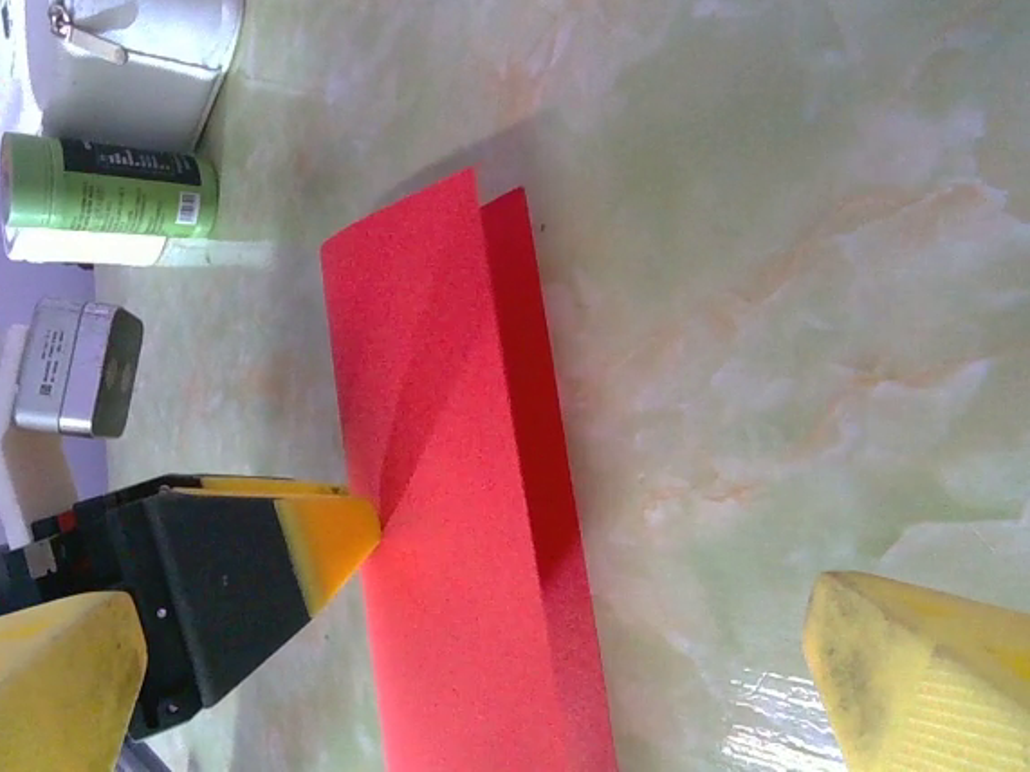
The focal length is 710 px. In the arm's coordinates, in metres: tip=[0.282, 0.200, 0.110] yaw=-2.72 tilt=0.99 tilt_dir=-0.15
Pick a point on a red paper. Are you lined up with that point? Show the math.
Red paper: pixel (486, 655)
Going straight down, the gripper lands at: (823, 508)
Gap right in the picture ≈ -0.087 m
Gap up in the picture ≈ -0.052 m
Picture right, in the arm's axes = (cos(yaw), sin(yaw)) = (cos(-2.72), sin(-2.72)) = (-0.912, -0.409)
Picture up, in the arm's axes = (-sin(yaw), cos(yaw)) = (0.409, -0.912)
Move = gap right · picture right + gap up · picture up = -0.087 · (-0.912, -0.409) + (-0.052) · (0.409, -0.912) = (0.058, 0.083) m
Goal = tip + move = (0.282, 0.200) + (0.058, 0.083) = (0.340, 0.283) m
Distance to move = √(0.058² + 0.083²) = 0.101 m
Lined up (within 0.02 m)? 0.101 ≥ 0.02, so no
